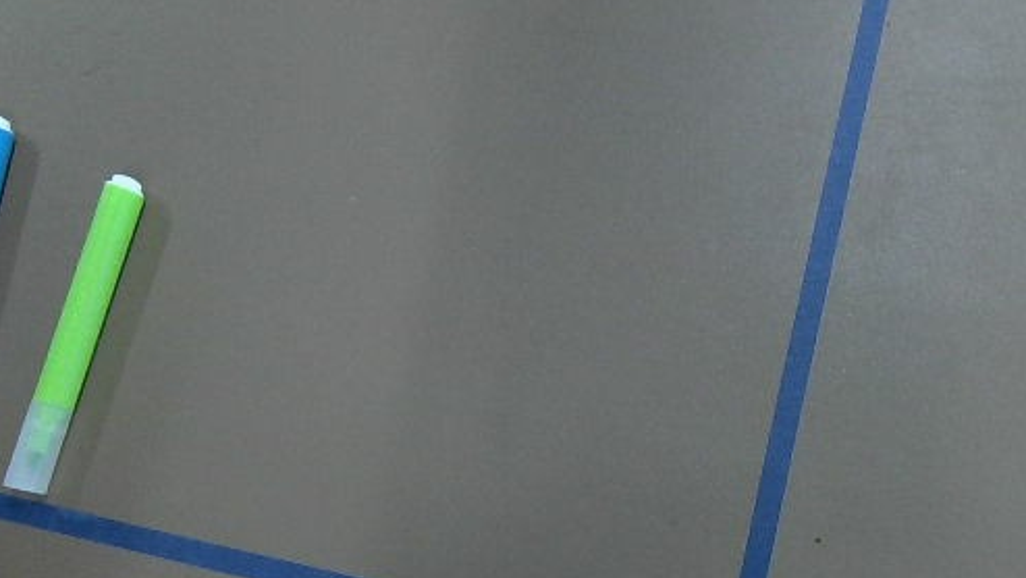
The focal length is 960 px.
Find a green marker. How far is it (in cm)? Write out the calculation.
Position in the image: (50, 414)
Edge pixels: (24, 490), (130, 177)
Size in pixels = √((130 - 24)² + (490 - 177)²) = 330 px
Real size ≈ 13.3 cm
Depth = focal length · real size / size in pixels = 960 · 13.3 / 330 = 38.7 cm
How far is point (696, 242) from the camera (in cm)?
38.8
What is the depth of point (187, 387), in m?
0.39
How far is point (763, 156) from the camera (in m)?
0.39
